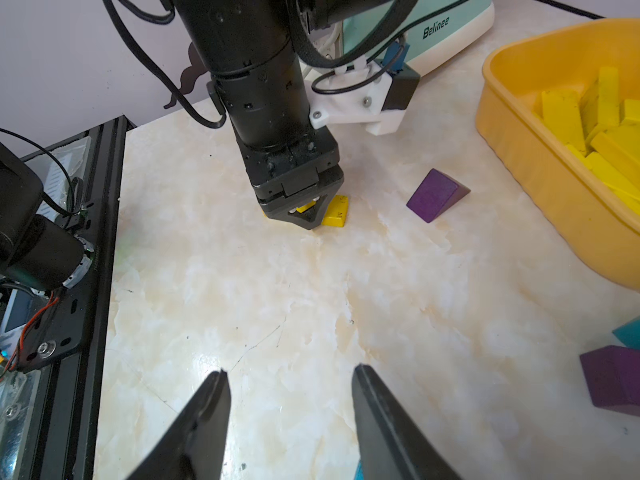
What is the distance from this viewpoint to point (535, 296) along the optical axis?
0.763 ft

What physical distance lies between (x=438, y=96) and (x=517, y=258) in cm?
22.7

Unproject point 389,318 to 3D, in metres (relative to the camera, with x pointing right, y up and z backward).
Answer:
(0.056, -0.060, -0.233)

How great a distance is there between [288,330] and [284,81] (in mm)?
181

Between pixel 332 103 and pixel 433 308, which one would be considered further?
pixel 433 308

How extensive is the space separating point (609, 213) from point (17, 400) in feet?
1.619

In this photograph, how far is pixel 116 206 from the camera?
349 millimetres

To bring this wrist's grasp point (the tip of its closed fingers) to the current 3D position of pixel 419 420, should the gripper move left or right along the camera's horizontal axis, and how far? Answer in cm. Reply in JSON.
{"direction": "right", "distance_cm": 7.7}

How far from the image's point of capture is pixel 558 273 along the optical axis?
0.240m

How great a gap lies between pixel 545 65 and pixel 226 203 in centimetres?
38.6

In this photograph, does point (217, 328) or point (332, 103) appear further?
point (217, 328)

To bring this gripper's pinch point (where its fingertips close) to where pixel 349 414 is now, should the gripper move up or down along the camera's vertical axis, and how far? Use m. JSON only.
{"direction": "down", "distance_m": 0.070}

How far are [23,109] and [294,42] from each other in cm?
56.7

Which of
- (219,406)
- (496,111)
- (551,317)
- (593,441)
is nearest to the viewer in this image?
(219,406)

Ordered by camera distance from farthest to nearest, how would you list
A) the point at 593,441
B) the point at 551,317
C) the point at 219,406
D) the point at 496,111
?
the point at 496,111, the point at 551,317, the point at 593,441, the point at 219,406

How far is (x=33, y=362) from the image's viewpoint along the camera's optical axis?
23.3 cm

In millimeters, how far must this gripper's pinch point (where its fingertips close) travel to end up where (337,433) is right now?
131

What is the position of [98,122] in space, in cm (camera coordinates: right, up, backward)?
(-42.2, 20.9, -46.0)

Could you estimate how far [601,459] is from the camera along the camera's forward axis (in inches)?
7.20

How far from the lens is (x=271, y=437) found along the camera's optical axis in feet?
0.653

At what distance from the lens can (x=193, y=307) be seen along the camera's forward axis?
0.257 meters

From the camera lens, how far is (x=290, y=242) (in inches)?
11.10

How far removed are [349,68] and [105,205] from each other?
1.191 feet

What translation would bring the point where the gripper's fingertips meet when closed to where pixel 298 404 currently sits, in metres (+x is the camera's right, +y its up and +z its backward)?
(-0.007, -0.069, -0.112)

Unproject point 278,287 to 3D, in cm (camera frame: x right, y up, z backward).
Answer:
(-4.2, -4.2, -25.8)

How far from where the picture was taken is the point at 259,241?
0.287 m

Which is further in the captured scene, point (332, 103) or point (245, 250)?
point (245, 250)
